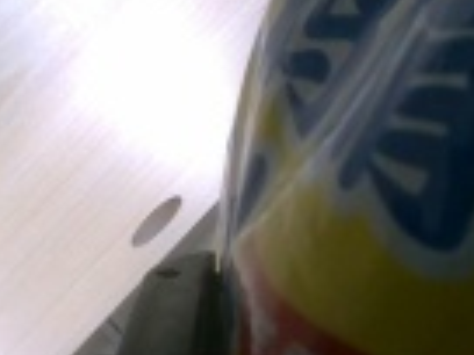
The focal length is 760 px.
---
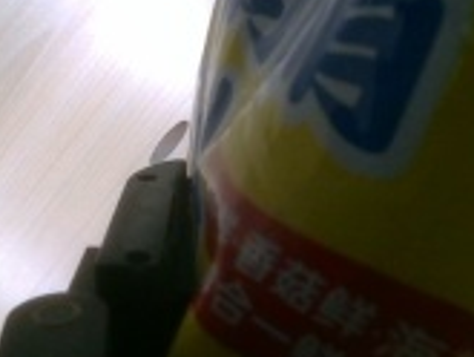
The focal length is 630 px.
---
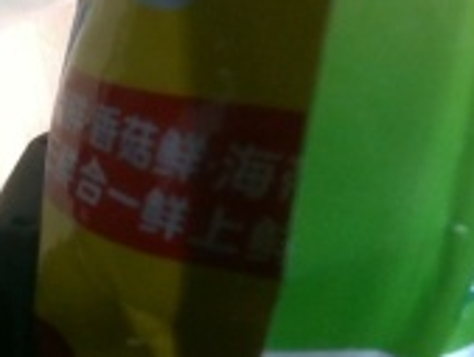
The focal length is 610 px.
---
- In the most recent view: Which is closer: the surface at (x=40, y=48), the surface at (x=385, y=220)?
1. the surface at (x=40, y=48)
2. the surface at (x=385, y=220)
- 2
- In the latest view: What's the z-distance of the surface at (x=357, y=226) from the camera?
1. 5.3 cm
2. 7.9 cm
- 1
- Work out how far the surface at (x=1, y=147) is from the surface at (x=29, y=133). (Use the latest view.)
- 1.5 cm
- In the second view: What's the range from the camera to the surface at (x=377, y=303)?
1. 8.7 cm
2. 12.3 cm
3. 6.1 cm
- 3
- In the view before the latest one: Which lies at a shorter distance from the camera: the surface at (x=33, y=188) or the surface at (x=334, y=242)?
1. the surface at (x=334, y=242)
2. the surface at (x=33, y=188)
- 1
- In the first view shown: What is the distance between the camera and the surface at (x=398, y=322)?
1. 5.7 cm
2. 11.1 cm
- 1
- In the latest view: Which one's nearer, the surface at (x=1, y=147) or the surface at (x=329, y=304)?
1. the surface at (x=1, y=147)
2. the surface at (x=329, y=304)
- 2
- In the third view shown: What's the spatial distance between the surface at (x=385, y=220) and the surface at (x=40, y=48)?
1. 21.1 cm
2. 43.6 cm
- 1
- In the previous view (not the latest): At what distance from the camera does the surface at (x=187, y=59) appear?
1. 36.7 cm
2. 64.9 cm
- 1
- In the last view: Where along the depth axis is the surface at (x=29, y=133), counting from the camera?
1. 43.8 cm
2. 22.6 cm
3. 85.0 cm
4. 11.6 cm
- 2
